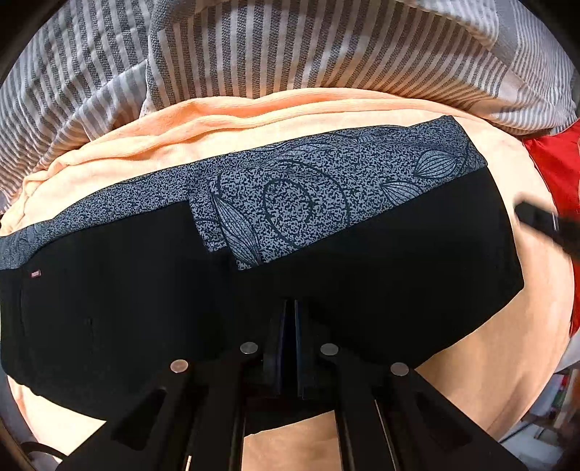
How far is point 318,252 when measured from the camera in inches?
5.06

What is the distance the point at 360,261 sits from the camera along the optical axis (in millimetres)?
126

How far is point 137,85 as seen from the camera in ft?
0.40

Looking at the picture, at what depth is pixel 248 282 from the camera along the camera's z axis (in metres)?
0.13

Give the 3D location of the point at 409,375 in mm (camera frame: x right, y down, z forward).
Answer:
(42, 46, 62)

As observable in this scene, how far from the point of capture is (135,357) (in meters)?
0.11

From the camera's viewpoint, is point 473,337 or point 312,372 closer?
point 312,372

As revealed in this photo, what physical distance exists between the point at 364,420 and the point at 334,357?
3.0 centimetres

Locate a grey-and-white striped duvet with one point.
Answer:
(290,47)

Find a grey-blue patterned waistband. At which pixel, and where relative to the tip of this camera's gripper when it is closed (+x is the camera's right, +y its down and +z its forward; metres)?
(308, 195), offset (0.010, -0.063, -0.009)

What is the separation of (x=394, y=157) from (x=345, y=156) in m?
0.03

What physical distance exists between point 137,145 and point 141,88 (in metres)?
0.06

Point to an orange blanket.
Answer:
(507, 355)

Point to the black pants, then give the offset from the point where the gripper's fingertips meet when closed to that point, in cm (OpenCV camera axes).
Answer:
(362, 282), offset (4.1, -1.4, -0.7)

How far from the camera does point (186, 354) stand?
0.12 meters

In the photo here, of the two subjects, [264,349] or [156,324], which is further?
[156,324]

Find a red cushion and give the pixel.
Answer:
(558, 166)

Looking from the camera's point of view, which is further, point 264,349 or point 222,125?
point 222,125

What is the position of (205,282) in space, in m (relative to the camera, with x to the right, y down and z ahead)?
(-0.054, 0.022, 0.132)

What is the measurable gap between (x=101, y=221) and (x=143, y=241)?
0.160 ft

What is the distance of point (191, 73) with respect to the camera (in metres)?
0.14

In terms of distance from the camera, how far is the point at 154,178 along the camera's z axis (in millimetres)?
144
